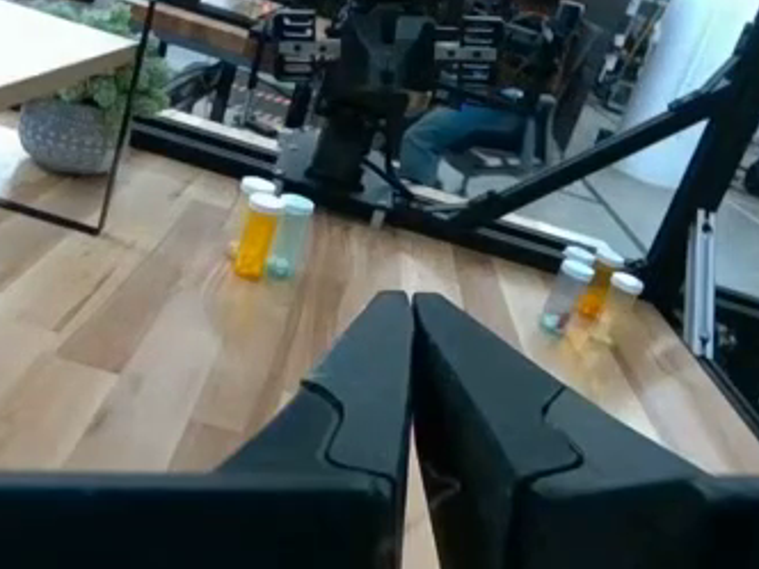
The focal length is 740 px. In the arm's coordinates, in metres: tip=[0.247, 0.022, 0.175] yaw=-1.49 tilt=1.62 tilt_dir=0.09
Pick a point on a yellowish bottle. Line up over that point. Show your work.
Yellowish bottle: at (266, 206)
Where the gripper would land: below the picture
Error right in the picture ≈ -0.041 m
Error up in the picture ≈ 0.413 m
Picture right, in the arm's axes = (cos(yaw), sin(yaw)) = (cos(-1.49), sin(-1.49)) = (0.081, -0.997)
Picture up, in the arm's axes = (-sin(yaw), cos(yaw)) = (0.997, 0.081)
Move = error right × picture right + error up × picture up = -0.041 × (0.081, -0.997) + 0.413 × (0.997, 0.081) = (0.408, 0.074) m
New position = tip + move = (0.247, 0.022) + (0.408, 0.074) = (0.655, 0.096) m
Distance to move = √(0.408² + 0.074²) = 0.415 m
Lined up already (within 0.02 m)? 0.415 ≥ 0.02, so no
